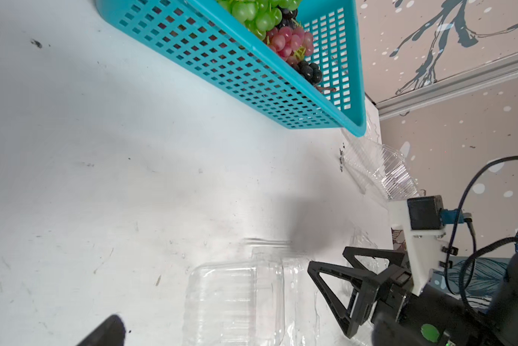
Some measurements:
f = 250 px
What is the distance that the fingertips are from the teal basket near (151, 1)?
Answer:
approximately 19.9 centimetres
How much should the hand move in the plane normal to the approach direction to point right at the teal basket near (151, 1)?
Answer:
left 6.7 centimetres, then up 11.4 centimetres
